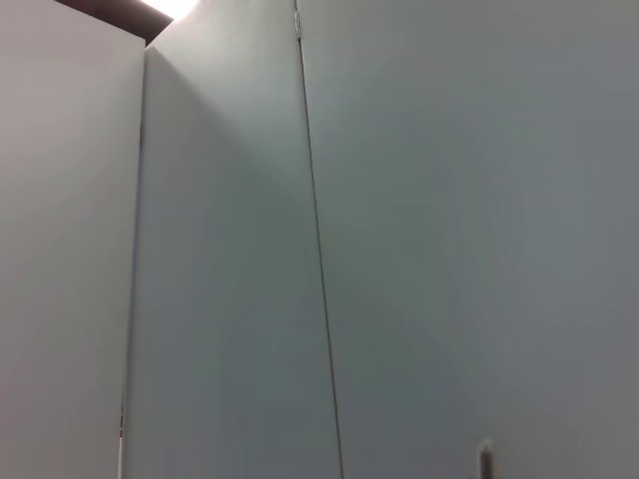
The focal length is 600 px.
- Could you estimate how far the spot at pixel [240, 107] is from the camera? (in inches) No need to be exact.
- Close to 33 inches.
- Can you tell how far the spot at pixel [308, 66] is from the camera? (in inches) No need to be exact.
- 29 inches or so.
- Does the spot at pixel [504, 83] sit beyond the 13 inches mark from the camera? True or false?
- True
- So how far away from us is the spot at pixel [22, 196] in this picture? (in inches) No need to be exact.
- It's about 33 inches away.
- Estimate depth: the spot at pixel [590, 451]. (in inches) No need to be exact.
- That's 16 inches.
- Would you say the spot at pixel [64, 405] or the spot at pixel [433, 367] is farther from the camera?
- The more distant is the spot at pixel [64, 405].
